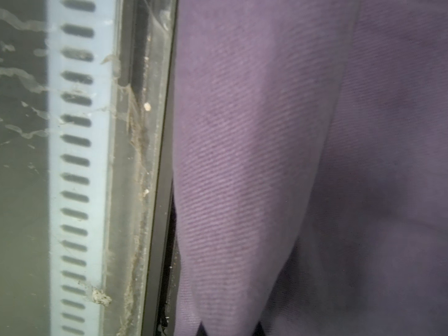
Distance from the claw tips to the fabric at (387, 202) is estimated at 0.092 metres.
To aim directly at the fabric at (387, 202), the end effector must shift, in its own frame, up.
